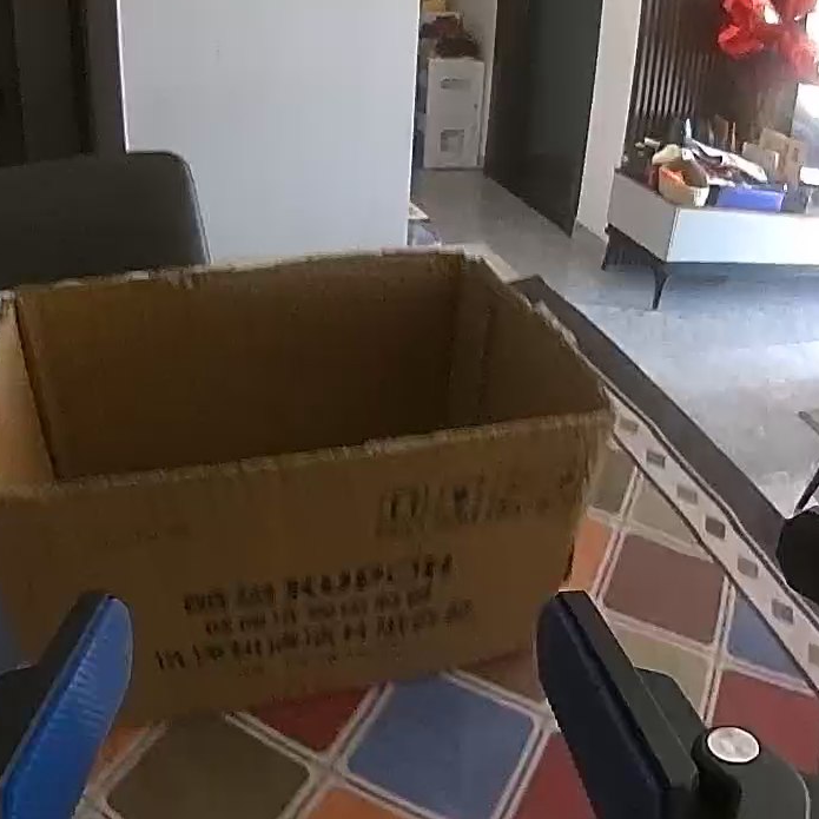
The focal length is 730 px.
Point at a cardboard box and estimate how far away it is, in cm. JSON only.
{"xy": [325, 471], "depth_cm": 23.0}
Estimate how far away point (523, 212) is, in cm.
311.8
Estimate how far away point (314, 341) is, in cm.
36.8
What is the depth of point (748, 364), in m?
2.057
